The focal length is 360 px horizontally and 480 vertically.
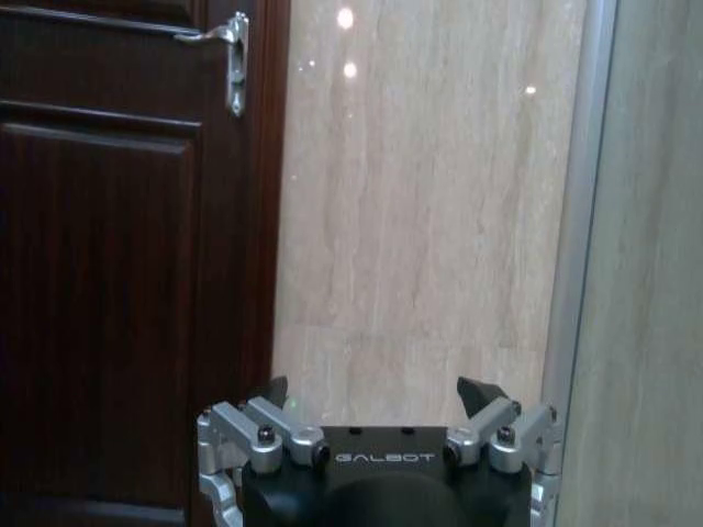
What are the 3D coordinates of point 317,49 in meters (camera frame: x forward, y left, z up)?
(0.634, 0.070, 0.292)

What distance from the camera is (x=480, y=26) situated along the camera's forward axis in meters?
0.644

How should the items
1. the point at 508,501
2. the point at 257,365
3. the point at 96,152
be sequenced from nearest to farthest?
the point at 508,501
the point at 257,365
the point at 96,152

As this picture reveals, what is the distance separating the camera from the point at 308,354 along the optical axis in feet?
2.225

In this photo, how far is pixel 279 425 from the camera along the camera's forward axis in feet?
0.467

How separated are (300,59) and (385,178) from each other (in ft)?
0.722

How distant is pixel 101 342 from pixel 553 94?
100.7 centimetres

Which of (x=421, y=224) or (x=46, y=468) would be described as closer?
(x=421, y=224)

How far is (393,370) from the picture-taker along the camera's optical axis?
0.689 metres

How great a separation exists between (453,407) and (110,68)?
2.864 ft

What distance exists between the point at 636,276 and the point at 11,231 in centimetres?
127.5

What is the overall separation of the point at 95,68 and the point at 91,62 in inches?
0.45

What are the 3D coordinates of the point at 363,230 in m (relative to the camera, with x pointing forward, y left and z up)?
(0.665, -0.011, 0.052)

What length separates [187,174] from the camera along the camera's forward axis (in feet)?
2.443

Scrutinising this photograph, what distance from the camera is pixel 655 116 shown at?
0.639 m

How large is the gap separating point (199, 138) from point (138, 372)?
0.410 m

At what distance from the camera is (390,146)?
655 millimetres

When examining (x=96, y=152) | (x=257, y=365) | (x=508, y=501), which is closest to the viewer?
(x=508, y=501)

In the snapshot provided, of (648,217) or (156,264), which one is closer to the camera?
(648,217)

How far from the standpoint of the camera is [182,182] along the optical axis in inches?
29.37

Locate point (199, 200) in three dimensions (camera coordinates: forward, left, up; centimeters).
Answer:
(74.9, 33.5, 10.6)

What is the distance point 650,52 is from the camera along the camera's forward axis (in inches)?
24.65

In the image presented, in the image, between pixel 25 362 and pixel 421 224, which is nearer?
pixel 421 224
